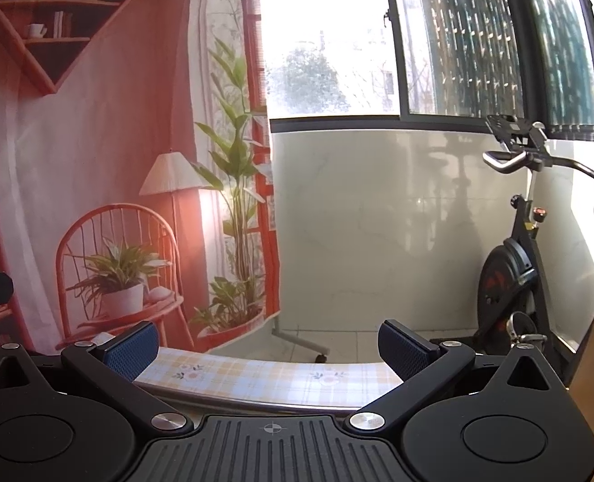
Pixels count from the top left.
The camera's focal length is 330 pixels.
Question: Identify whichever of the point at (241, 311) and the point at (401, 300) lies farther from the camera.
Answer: The point at (401, 300).

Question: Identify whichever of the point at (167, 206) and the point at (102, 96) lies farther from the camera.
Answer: The point at (167, 206).

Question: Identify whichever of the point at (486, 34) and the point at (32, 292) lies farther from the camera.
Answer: The point at (486, 34).

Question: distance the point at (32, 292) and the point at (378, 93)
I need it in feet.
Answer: Roughly 5.2 ft.

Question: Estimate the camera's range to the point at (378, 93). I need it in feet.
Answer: Roughly 4.8 ft.

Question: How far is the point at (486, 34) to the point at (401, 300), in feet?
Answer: Roughly 4.9 ft.

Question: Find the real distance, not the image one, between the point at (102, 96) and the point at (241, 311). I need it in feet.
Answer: Roughly 3.0 ft.

